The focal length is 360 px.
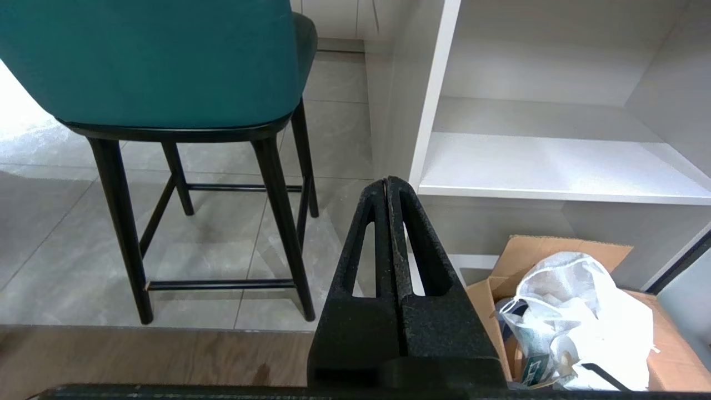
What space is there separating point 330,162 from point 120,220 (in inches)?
32.53

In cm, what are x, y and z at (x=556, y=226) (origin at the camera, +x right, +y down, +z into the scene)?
(57.8, 7.2, 104.4)

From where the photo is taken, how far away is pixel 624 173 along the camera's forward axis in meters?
0.665

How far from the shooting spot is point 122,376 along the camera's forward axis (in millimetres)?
791

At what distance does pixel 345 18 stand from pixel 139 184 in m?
1.520

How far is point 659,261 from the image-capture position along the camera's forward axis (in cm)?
77.7

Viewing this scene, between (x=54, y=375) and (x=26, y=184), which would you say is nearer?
(x=54, y=375)

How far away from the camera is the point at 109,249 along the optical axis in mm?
1046

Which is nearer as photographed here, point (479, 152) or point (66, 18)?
point (66, 18)

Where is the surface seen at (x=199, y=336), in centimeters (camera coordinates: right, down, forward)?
(-38.3, 32.8, 86.8)

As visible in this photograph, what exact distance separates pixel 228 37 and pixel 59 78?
231 millimetres

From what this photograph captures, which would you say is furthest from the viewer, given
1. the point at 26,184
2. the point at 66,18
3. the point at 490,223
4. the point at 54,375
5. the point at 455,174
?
the point at 26,184

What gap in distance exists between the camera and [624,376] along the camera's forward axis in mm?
615

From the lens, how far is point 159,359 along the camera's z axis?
2.701ft

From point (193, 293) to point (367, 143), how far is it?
89.3 cm

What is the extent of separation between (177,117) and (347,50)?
1935 millimetres

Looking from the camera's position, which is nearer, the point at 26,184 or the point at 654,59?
the point at 654,59

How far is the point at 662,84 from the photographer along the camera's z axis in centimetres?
77.7

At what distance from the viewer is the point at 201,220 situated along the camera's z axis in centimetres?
115.0

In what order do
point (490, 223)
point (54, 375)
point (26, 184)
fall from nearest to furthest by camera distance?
point (54, 375)
point (490, 223)
point (26, 184)

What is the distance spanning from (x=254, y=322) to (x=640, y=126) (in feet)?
3.328

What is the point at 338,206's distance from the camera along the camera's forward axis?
1233 millimetres

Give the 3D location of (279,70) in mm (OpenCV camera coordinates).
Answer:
(-109, -181, 499)
